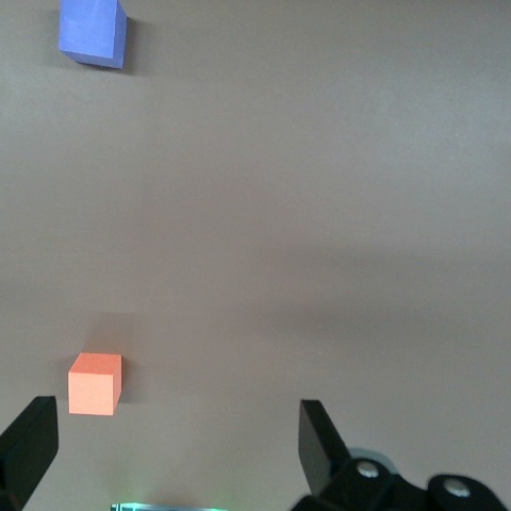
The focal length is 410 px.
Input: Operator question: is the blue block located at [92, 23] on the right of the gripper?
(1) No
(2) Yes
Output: 1
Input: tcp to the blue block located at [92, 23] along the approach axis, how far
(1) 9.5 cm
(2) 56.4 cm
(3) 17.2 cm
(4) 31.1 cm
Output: 4
